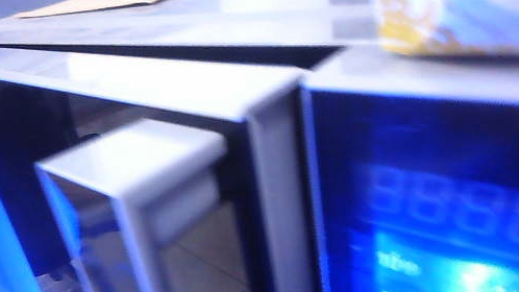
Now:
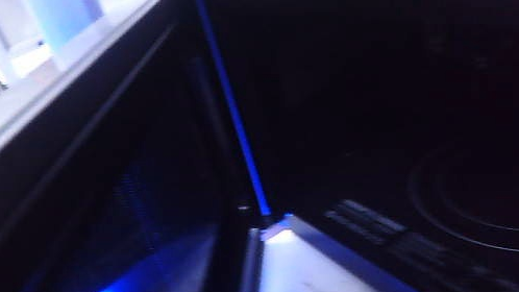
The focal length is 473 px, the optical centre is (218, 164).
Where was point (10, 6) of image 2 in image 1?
out of view
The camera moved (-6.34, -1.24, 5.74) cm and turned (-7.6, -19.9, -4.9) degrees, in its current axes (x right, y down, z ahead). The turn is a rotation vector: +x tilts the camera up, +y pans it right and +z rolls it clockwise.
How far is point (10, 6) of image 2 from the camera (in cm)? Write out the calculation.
In image 1: out of view, so can't triangulate
Depth by eye ≈ 115.8 cm
